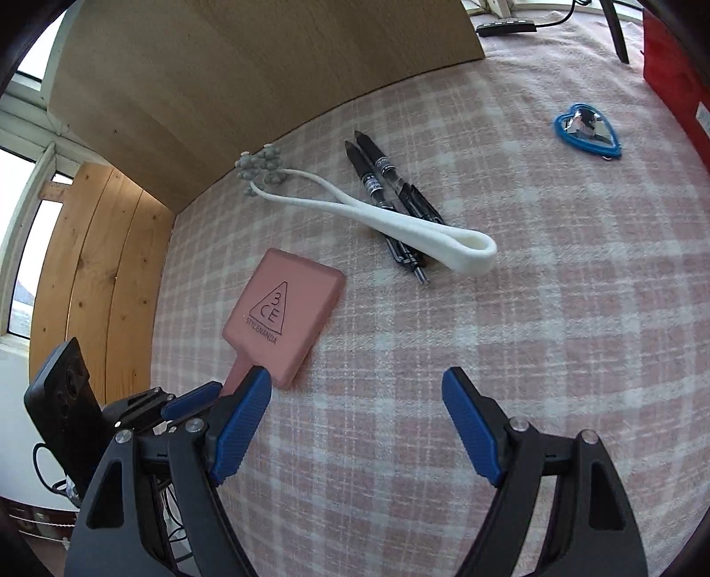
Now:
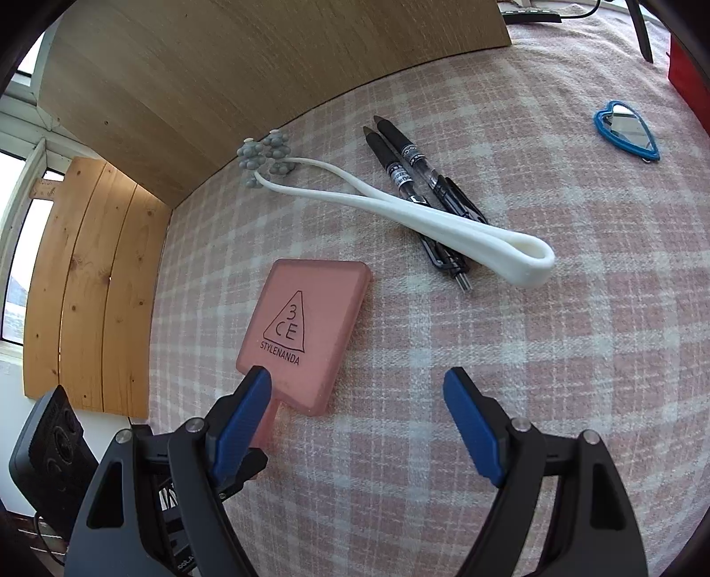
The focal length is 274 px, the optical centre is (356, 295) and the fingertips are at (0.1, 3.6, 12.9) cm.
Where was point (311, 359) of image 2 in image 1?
[288, 340]
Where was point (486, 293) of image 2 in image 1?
[442, 284]
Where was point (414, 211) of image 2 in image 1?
[378, 214]
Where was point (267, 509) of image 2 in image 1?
[254, 489]
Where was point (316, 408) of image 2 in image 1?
[285, 380]
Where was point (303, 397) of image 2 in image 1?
[277, 371]
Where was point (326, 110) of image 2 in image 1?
[315, 125]
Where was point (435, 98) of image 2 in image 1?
[410, 113]
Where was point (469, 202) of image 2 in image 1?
[429, 206]
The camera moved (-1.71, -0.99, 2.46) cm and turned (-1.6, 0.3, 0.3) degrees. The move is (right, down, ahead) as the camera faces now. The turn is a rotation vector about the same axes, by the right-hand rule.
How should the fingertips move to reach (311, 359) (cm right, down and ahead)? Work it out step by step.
In image 1: (288, 340)
Lens distortion: small
Corrected for the turn = (288, 340) rotated by (1.6, -0.3, -0.3) degrees = (287, 333)
Disparity in y = 333 - 359 = -26 px
Pixels from centre = 333 - 295 = 38 px
Depth = (focal length * move down - pixels from centre * move ahead) / disparity = (274 * (-0.99) - 38 * 2.46) / (-26) = (-271.26 - 93.48) / (-26) = -364.74 / (-26) = 14.0 cm
Right of the camera = (x - centre x) * depth / focal length = (311 - 356) * 14.0 / 274 = -2.3 cm
Down from the camera = (y - centre y) * depth / focal length = (359 - 295) * 14.0 / 274 = 3.3 cm
From the fingertips = (right, down, depth) - fingertips = (-2.3, 3.3, 14.0) - (0.1, 3.6, 12.9) = (-2.4, -0.3, 1.1) cm
Would the fingertips close on that exact spot? maybe
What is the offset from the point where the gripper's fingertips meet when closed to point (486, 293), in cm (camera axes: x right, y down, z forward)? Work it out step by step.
In image 1: (442, 284)
Lens distortion: too large to triangulate
Depth: about 12.5 cm
Right of the camera: about 6.5 cm
Down from the camera: about -0.1 cm
From the fingertips = (right, down, depth) - fingertips = (6.5, -0.1, 12.5) - (0.1, 3.6, 12.9) = (6.4, -3.7, -0.4) cm
Would the fingertips close on that exact spot? no
